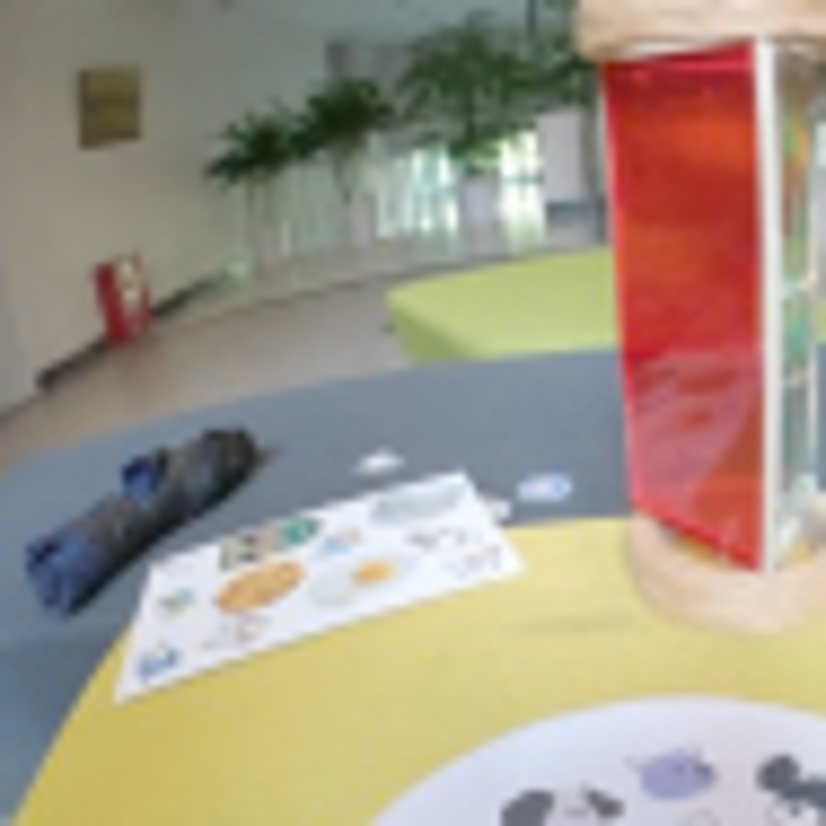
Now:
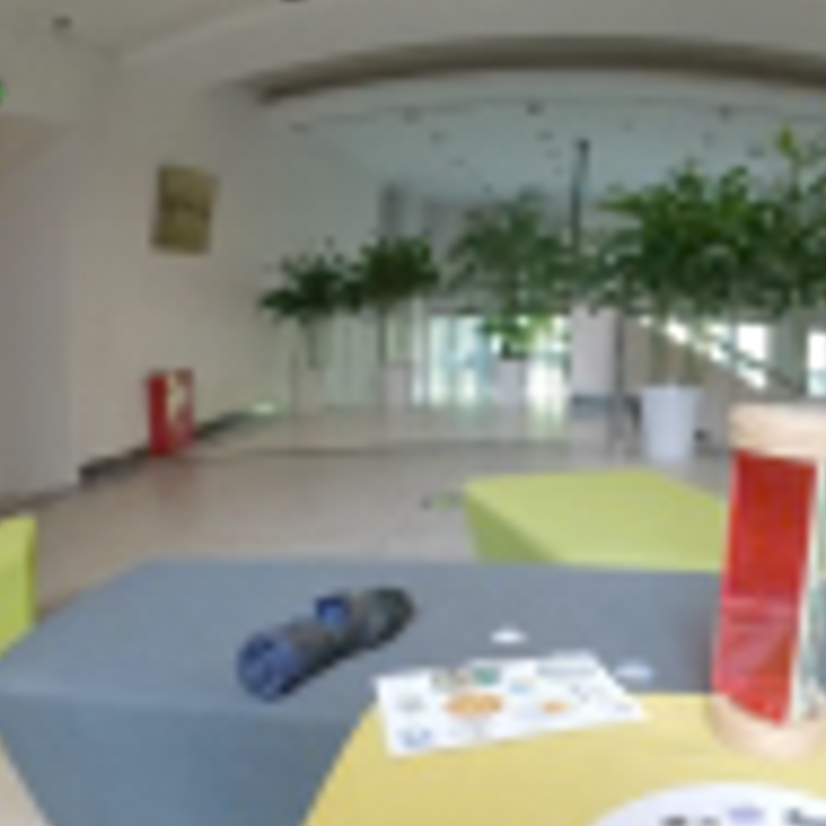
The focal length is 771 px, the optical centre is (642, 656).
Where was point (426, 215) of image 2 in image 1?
[375, 58]
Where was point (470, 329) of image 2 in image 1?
[437, 159]
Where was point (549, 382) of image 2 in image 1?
[523, 196]
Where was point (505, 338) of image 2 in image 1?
[470, 158]
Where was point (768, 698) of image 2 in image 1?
[727, 519]
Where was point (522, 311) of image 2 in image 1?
[485, 131]
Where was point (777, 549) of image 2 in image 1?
[702, 228]
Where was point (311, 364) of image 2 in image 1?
[269, 219]
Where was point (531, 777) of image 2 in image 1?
[300, 716]
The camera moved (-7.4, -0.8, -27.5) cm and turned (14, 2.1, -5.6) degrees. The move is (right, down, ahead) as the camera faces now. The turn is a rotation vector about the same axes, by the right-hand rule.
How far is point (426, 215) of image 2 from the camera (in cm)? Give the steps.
Match in image 1: (375, 58)
Lens distortion: too large to triangulate
Estimated depth ~ 659.5 cm
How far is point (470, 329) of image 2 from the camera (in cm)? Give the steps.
Match in image 1: (437, 159)
Lens distortion: too large to triangulate
Estimated depth ~ 571.7 cm
